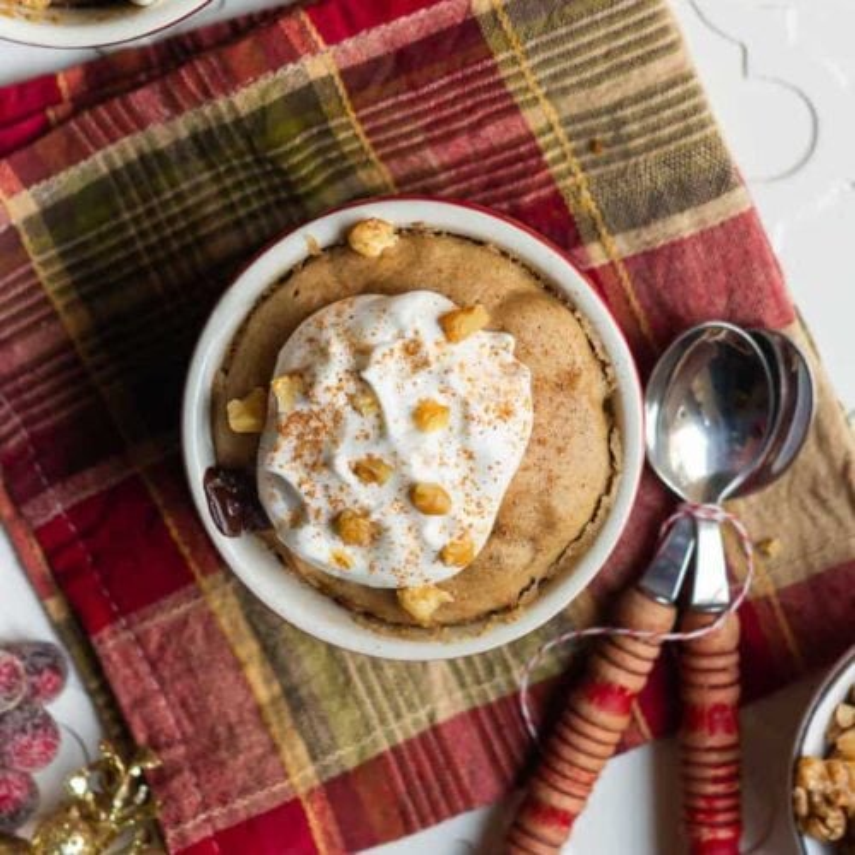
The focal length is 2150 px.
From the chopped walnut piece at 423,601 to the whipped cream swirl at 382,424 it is 43 mm.
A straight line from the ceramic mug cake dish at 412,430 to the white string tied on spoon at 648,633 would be 87 mm long.
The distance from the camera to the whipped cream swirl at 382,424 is 452 mm.
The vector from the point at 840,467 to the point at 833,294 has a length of 41 mm.
